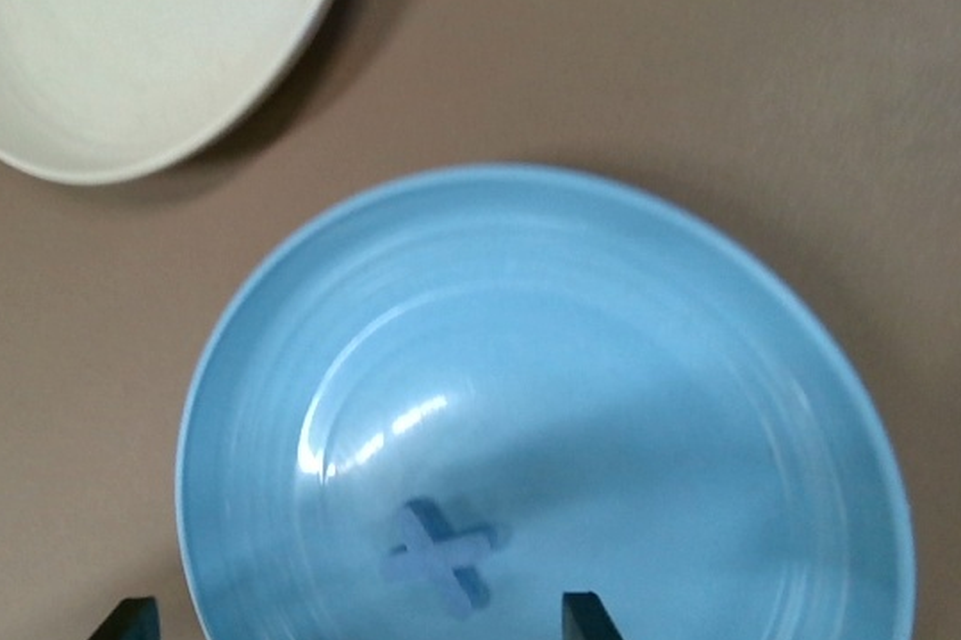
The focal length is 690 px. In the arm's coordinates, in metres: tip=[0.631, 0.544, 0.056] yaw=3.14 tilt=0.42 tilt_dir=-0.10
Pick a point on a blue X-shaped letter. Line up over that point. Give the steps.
Blue X-shaped letter: at (441, 558)
Going straight down, the gripper lands at: (438, 538)
Error right in the image ~ 0.001 m
Error up in the image ~ -0.006 m
Image right, in the arm's axes = (cos(yaw), sin(yaw)) = (cos(3.14), sin(3.14)) = (-1.000, 0.002)
Image up, in the arm's axes = (-sin(yaw), cos(yaw)) = (-0.002, -1.000)
Move = error right * image right + error up * image up = 0.001 * (-1.000, 0.002) + (-0.006) * (-0.002, -1.000) = (-0.001, 0.006) m
New position = tip + move = (0.631, 0.544) + (-0.001, 0.006) = (0.630, 0.550) m
Distance to move = sqrt((-0.001)**2 + 0.006**2) = 0.006 m
Already lined up (within 0.02 m)? 0.006 < 0.02, so yes
